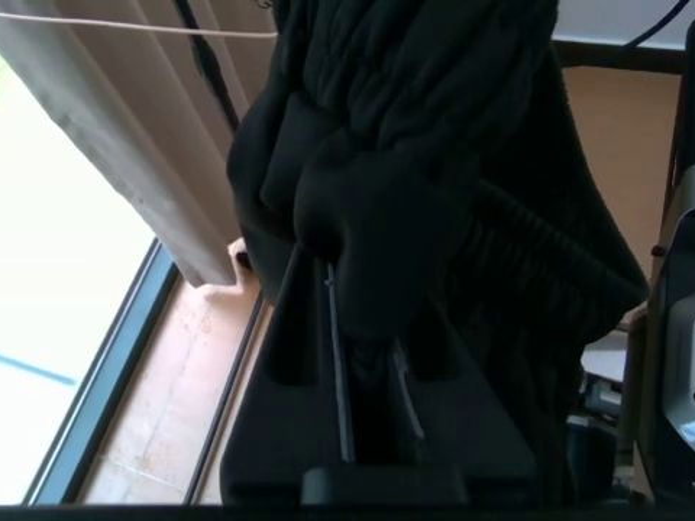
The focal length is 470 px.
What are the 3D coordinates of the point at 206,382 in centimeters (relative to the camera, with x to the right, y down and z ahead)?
(-39.6, 34.3, 129.4)

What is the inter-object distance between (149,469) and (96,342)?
0.397m

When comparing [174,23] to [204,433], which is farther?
[204,433]

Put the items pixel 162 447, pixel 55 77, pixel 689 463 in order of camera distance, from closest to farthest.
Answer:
pixel 689 463 < pixel 55 77 < pixel 162 447

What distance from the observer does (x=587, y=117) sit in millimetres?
1544

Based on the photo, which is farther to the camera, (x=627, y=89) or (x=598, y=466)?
(x=627, y=89)

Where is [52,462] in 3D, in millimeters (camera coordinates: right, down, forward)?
(-787, 541, 1194)

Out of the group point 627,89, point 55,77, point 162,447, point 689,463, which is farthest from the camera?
point 627,89

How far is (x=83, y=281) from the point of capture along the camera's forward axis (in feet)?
4.352

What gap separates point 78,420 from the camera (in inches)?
48.70

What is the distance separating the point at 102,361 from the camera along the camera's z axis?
1.305m

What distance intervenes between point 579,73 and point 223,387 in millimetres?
1525

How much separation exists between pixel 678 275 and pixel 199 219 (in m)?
0.948

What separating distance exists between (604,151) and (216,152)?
115.8 centimetres

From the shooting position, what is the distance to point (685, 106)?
0.496m

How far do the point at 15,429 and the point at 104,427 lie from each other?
0.220m

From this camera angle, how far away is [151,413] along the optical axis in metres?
1.270

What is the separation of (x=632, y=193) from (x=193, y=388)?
1.365 m

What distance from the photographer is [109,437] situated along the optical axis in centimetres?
125.3

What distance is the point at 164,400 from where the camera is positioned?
1.283 metres

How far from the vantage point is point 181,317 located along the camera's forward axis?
54.83 inches

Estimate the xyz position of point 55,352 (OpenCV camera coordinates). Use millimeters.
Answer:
(-820, 259, 1262)

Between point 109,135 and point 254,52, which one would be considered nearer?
point 109,135
